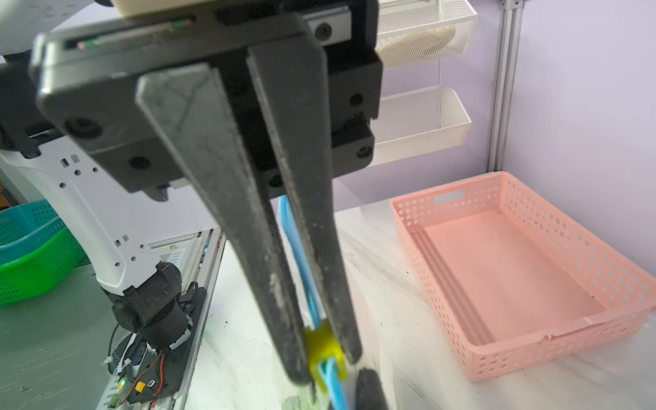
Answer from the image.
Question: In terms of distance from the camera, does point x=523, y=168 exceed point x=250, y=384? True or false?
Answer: True

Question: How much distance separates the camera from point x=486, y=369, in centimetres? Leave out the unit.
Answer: 34.7

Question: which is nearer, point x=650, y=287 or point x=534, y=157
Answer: point x=650, y=287

